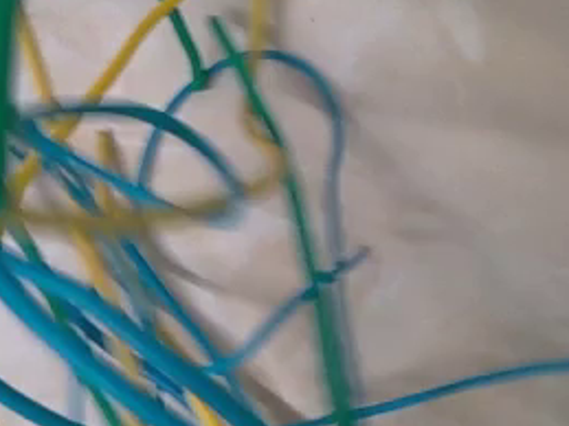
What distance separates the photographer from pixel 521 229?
16.8 centimetres

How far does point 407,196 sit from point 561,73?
0.040 m

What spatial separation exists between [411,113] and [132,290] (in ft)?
0.239

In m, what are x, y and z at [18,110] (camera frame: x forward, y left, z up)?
(0.201, 0.061, 0.024)

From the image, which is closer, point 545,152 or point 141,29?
point 545,152

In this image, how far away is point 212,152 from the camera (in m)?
0.195

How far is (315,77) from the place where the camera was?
0.190 metres

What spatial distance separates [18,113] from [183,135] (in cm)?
3.9

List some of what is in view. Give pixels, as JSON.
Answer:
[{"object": "blue cable", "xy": [159, 380]}, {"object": "green strand", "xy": [328, 374]}]

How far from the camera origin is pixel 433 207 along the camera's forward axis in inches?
6.89

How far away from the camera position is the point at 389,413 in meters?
0.170

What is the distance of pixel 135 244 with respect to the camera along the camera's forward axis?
0.647 ft

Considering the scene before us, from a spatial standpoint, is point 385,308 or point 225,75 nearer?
point 385,308

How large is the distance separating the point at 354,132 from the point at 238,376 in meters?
0.057

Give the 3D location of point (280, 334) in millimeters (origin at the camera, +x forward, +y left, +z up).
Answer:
(181, 1, -25)

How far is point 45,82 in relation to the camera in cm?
21.6

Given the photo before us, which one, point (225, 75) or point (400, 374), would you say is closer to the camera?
point (400, 374)

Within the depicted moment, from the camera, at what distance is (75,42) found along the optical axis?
216 mm
